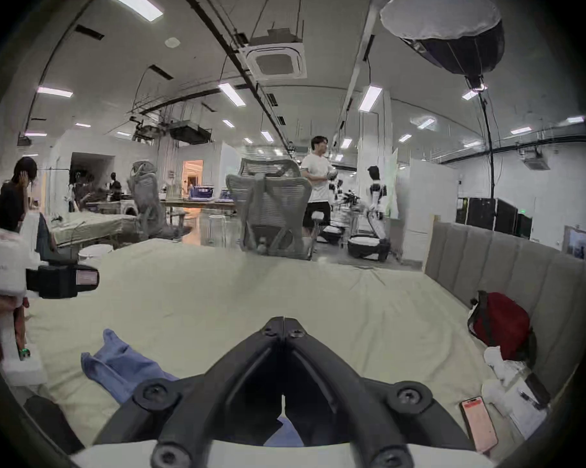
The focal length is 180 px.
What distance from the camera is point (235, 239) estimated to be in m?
3.445

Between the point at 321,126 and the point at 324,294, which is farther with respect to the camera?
the point at 321,126

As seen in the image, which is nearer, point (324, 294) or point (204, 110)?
point (324, 294)

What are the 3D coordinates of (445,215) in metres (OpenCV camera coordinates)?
(2.620, -0.326, 2.441)

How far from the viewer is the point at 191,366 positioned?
27.8cm

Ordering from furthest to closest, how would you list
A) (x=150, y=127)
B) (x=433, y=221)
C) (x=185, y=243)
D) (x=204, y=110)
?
(x=204, y=110) → (x=150, y=127) → (x=185, y=243) → (x=433, y=221)

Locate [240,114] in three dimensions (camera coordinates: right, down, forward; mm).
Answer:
(-2126, -4968, 6364)

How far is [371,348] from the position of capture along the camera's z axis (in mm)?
393

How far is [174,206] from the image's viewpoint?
75.94 inches

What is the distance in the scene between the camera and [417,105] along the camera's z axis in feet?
14.982

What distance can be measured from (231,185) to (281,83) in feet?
20.965

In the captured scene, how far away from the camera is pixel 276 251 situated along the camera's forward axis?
1143 millimetres

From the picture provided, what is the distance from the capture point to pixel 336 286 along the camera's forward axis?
765 millimetres

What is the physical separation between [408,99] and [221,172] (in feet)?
24.909

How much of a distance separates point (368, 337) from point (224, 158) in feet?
25.008

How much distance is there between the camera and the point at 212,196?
2099 millimetres

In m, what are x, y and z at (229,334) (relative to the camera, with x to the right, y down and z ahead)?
(-0.164, 0.261, 0.409)

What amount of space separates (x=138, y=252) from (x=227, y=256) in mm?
579

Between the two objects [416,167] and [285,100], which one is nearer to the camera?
[416,167]

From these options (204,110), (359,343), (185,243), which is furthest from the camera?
(204,110)

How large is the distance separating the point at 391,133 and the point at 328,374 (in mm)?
6800

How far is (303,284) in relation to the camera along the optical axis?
0.762 metres

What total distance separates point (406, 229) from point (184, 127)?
716.0 centimetres
